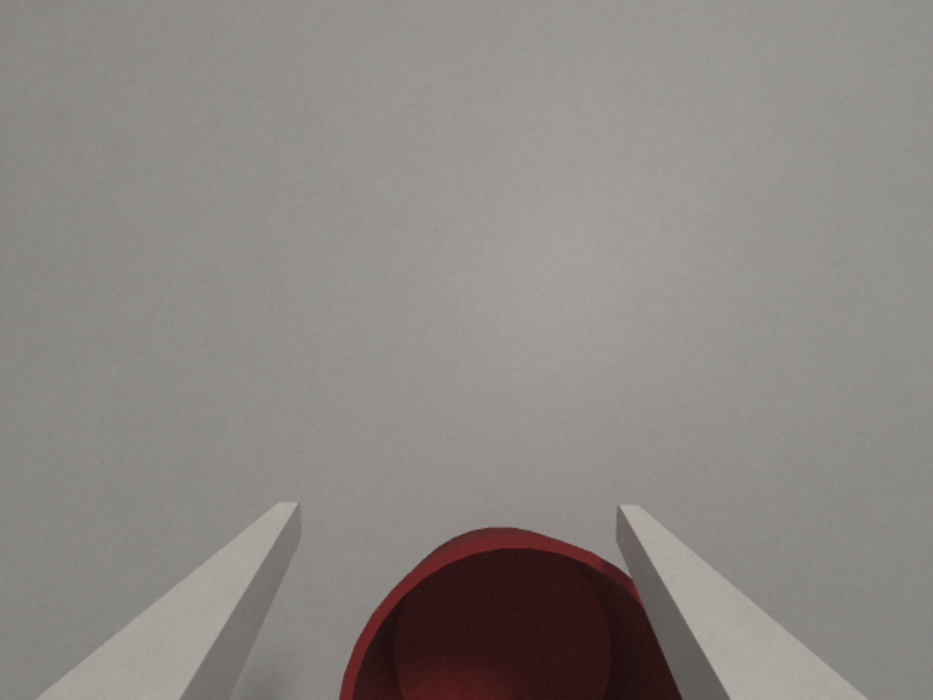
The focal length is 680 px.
**Question:** For pointing straight at the point at <56, 553>, is the needed shift up or down in the camera frame?
**Answer:** down

**Question:** If we only count the gripper's forward direction, how far is the point at <56, 553> from the fingertips?
**Answer:** 9.1 centimetres

**Question:** Lateral offset, tool tip to the point at <56, 553>?
**Answer:** left by 15.6 centimetres

**Question:** Is the closest approach of the TCP's axis to the point at <736, 480> within 5 centimetres?
**Answer:** no

**Question:** What left/right and up/down correction puts the point at <887, 95> dead ahead of the jaws?
**Answer:** right by 19.2 centimetres, up by 12.2 centimetres

